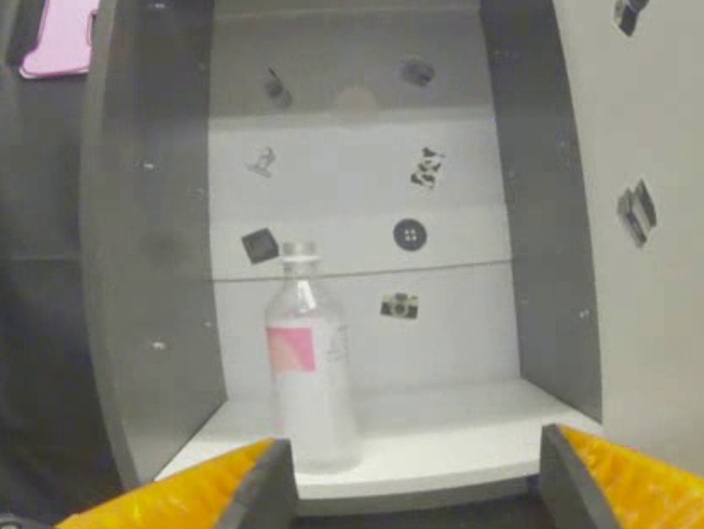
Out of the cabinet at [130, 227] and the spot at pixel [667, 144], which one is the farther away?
That would be the cabinet at [130, 227].

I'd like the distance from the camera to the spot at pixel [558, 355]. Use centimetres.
Approximately 53.2 cm.

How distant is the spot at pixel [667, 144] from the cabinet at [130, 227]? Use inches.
It's about 15.7 in.

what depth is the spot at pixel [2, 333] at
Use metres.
It's roughly 0.915 m from the lens.

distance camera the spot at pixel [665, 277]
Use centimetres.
Roughly 28.0 cm from the viewpoint.

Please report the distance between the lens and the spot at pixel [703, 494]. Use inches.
Close to 4.0 in.

